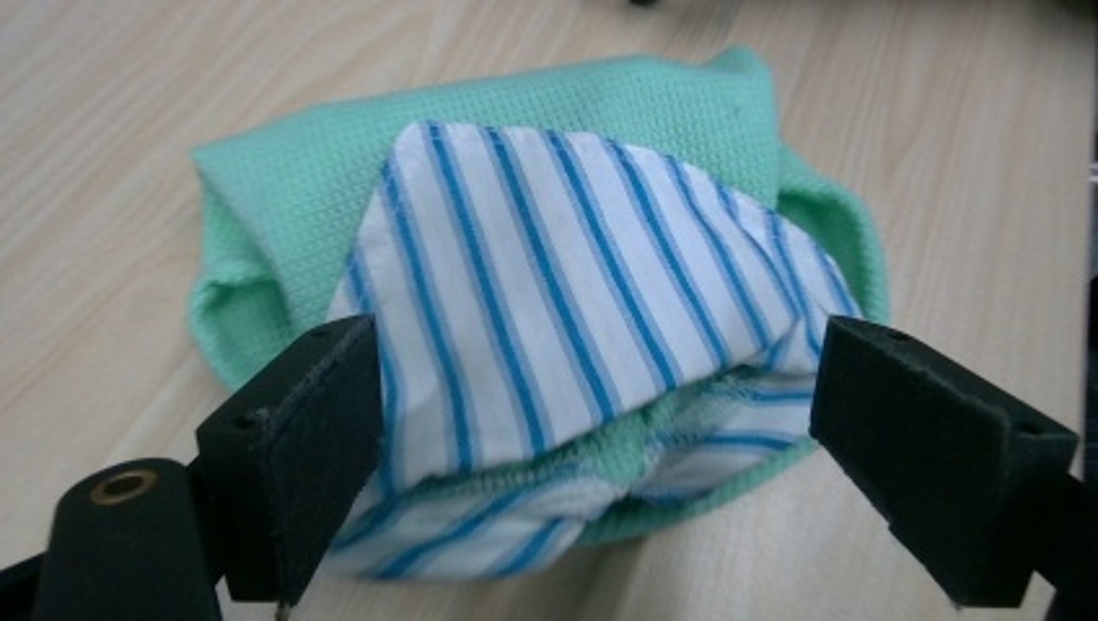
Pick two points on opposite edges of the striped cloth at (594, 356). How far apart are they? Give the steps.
Actual size ≈ 8.5 cm
Endpoints: (594, 135), (594, 518)
Apparent size = 518 - 135 = 383 px
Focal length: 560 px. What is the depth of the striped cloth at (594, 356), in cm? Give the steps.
Distance from the camera = focal length * actual size / apparent size = 560 * 8.5 / 383 = 12.4 cm
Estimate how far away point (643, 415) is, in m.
0.12
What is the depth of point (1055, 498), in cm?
6.0
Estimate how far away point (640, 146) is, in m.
0.13
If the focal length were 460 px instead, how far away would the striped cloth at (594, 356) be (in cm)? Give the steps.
Distance from the camera = focal length * actual size / apparent size = 460 * 8.5 / 383 = 10.2 cm
